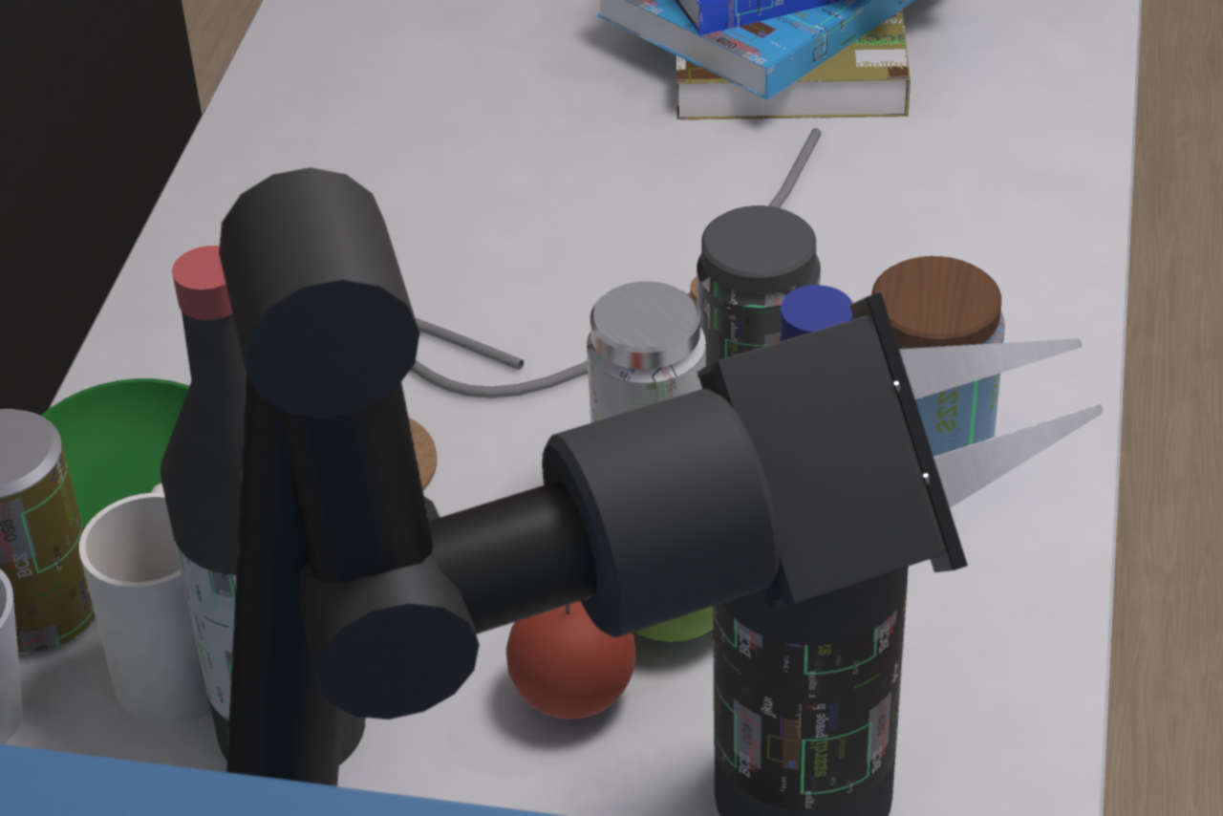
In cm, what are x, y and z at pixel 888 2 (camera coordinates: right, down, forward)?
(18.6, -27.3, 165.7)

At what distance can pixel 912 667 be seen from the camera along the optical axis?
127.3 cm

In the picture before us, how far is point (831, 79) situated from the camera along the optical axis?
1616 mm

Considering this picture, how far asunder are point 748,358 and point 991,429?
0.546m

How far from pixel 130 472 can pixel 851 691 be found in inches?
19.25

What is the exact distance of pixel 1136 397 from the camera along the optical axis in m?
2.650

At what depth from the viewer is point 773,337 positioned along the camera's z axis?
4.340 ft

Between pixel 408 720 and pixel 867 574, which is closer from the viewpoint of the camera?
pixel 867 574

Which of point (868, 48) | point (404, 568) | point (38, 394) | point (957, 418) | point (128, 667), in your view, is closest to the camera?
point (404, 568)

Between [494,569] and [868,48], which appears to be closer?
[494,569]

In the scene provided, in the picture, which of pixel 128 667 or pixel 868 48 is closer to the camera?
pixel 128 667

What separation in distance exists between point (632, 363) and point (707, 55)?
1.408ft

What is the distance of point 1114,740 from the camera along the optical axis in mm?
2298

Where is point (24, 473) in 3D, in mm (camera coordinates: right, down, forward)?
(-293, 33, 1226)

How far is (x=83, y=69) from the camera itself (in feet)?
6.697

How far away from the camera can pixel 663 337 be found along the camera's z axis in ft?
4.106

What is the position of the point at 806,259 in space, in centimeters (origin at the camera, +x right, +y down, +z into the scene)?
(10.4, -7.9, 130.6)

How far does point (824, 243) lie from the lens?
5.042 ft

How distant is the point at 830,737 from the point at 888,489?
28.9 cm

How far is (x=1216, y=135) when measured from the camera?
299.5 centimetres

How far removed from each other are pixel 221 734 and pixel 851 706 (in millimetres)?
326

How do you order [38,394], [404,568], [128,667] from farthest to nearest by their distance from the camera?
[38,394]
[128,667]
[404,568]

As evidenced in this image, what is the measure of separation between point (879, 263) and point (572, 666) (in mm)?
417
